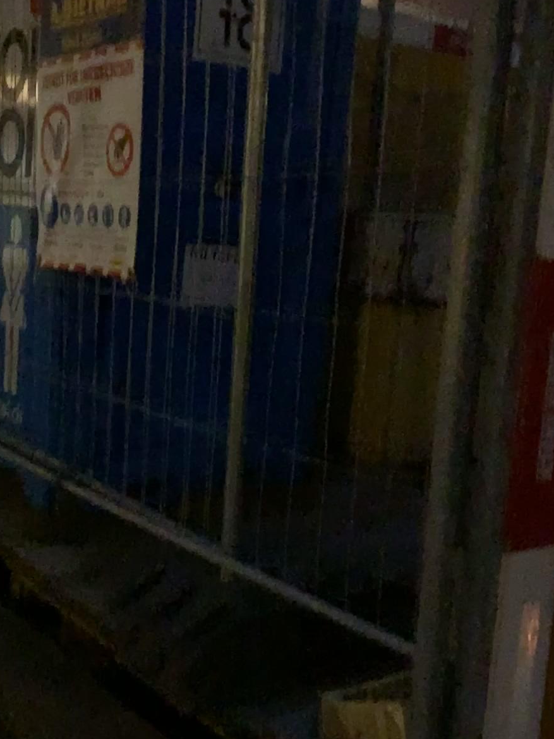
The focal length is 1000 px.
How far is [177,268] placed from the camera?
255cm

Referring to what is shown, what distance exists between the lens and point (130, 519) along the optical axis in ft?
9.15

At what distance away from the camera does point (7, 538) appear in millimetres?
3310

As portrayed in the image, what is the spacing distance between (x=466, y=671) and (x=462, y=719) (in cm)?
9

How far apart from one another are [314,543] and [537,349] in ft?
4.69

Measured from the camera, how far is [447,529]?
5.80 feet

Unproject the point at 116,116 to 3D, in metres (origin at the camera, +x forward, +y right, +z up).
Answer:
(2.70, -0.44, 0.69)

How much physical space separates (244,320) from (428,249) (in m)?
1.97

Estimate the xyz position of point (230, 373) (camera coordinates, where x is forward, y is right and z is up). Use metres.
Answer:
(2.33, -0.11, -0.01)

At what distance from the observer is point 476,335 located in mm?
1730

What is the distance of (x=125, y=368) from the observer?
3085 millimetres

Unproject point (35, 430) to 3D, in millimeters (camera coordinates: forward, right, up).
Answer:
(3425, -836, -209)

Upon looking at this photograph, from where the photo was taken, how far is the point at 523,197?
1.68 m

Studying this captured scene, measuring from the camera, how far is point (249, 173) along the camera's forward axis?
2.32 m

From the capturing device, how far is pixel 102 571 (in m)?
2.91
